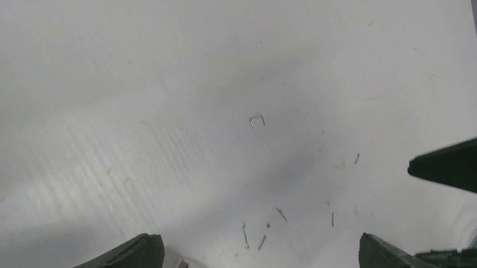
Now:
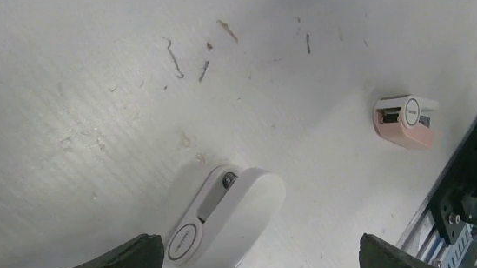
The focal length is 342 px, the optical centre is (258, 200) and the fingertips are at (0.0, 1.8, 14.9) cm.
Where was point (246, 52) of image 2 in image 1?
[291, 228]
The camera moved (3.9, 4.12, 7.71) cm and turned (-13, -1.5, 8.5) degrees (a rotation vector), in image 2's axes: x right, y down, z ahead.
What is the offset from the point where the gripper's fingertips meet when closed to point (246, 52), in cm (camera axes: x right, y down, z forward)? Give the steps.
In image 1: (291, 228)
Lens distortion: small
Without the rotation = (291, 228) rotated by (13, 1.5, -8.5) degrees = (298, 144)
Parallax in y = 144 - 52 = 92 px
Pixels from centre = 144 - 200 = -56 px
Depth = (focal length · move down - pixels from centre · move ahead) / parallax = (342 · 4.12 - (-56) · 7.71) / 92 = (1409.04 - (-431.76)) / 92 = 1840.8 / 92 = 20.0 cm
Right of the camera = (x - centre x) · depth / focal length = (246 - 258) · 20.0 / 342 = -0.7 cm
Down from the camera = (y - centre y) · depth / focal length = (52 - 200) · 20.0 / 342 = -8.7 cm
From the fingertips = (right, down, depth) - fingertips = (-0.7, -8.7, 20.0) - (0.0, 1.8, 14.9) = (-0.7, -10.5, 5.1) cm
Between the fingers? no
